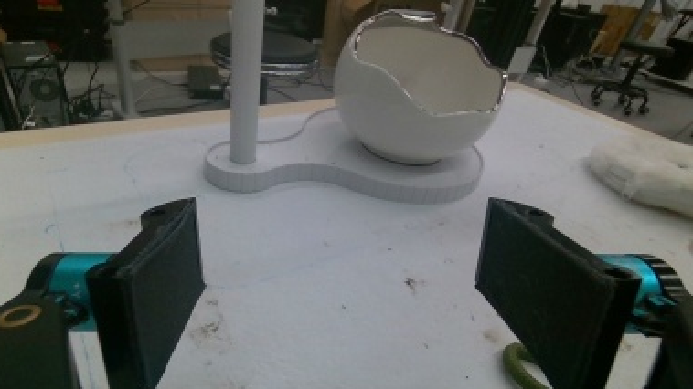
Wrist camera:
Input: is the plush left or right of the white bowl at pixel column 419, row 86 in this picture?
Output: right
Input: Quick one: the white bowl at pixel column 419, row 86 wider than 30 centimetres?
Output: no
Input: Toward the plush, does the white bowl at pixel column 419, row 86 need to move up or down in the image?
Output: down
